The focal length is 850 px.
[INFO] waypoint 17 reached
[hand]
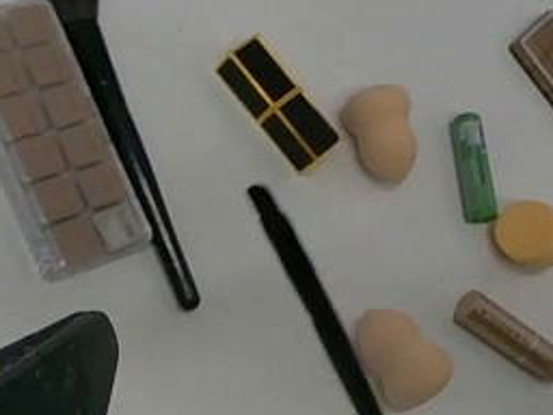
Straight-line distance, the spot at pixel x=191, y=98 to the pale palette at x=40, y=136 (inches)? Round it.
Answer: 3in
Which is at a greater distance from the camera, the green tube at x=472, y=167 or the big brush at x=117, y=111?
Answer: the green tube
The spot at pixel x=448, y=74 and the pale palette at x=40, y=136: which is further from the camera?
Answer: the spot at pixel x=448, y=74
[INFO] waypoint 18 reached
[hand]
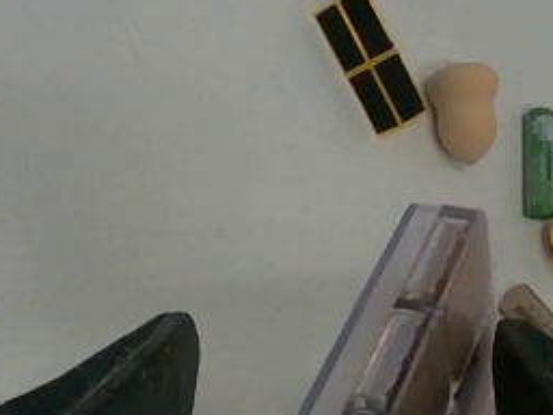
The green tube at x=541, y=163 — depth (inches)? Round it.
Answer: 19in
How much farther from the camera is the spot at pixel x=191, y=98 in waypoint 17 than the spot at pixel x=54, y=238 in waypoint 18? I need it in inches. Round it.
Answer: 4in
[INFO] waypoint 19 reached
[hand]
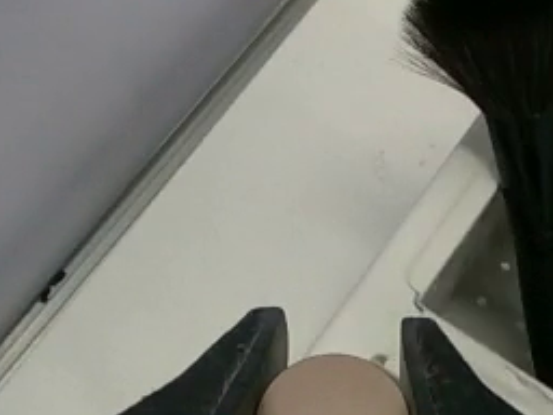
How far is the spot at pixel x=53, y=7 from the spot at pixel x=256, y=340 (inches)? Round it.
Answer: 8in
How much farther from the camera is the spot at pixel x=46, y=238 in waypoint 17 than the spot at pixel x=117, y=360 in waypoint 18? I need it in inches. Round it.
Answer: 11in
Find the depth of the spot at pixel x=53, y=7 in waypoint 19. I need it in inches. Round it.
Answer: 12in
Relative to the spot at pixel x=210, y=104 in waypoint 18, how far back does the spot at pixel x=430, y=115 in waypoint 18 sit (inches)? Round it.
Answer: 3in
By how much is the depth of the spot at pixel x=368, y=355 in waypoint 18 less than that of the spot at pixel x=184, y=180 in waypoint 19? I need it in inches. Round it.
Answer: 11in
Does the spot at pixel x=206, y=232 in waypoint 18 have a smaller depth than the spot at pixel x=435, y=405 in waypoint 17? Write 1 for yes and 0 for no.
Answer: 1
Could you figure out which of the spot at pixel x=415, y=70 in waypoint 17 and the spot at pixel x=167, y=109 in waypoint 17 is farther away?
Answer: the spot at pixel x=415, y=70 in waypoint 17
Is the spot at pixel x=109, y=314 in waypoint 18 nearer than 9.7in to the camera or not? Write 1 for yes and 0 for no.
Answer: 0
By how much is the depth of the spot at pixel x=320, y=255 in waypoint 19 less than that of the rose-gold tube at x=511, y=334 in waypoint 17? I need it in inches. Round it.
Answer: 4in
